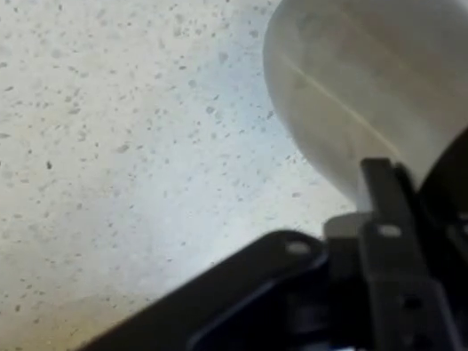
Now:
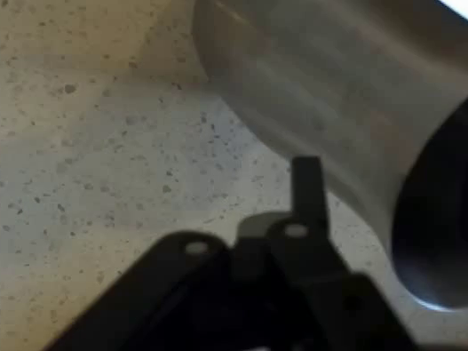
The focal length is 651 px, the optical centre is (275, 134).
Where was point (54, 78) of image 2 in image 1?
out of view
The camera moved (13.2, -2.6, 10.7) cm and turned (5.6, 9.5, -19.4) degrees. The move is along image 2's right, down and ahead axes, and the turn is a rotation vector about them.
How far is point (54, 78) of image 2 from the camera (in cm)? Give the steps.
Same point in image 1: out of view, so can't triangulate
Estimated depth ~ 27.3 cm
